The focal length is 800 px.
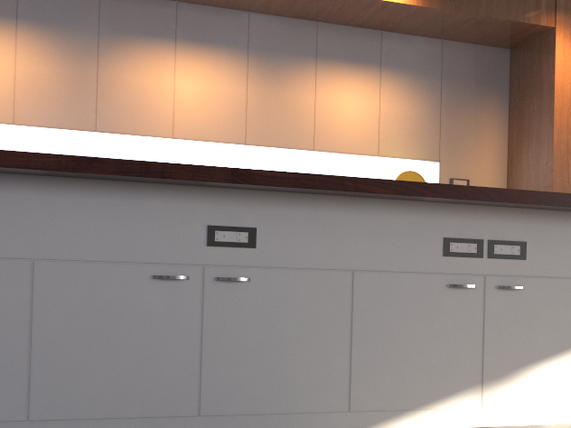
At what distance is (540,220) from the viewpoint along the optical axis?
2960 millimetres

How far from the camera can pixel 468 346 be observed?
2831 mm

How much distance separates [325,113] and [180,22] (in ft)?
3.74

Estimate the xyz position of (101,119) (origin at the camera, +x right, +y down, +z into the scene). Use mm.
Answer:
(-1157, -590, 5139)

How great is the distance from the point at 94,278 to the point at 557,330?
170 centimetres

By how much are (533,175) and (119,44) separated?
297 centimetres

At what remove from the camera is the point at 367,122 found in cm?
570

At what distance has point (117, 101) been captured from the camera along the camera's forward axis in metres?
5.18

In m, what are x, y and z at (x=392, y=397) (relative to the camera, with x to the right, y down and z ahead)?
(0.37, 0.64, 2.73)

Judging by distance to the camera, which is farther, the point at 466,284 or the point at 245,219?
the point at 466,284

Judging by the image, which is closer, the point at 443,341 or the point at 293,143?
the point at 443,341

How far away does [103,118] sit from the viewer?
16.9 ft

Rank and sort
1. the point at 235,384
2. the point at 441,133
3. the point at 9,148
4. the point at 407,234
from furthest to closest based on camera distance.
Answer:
the point at 441,133 → the point at 9,148 → the point at 407,234 → the point at 235,384

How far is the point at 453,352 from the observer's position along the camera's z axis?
2.81 metres

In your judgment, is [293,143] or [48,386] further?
[293,143]

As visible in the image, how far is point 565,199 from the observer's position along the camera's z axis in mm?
2859

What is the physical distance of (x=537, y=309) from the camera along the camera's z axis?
115 inches

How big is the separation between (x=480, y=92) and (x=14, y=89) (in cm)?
325

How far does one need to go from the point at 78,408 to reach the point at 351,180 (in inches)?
44.0

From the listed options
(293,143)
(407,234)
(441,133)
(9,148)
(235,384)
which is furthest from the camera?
(441,133)

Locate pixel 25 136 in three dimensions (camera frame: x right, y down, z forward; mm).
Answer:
(-1660, -489, 5221)

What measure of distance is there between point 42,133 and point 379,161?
237 cm

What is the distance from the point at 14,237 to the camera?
2.40 metres
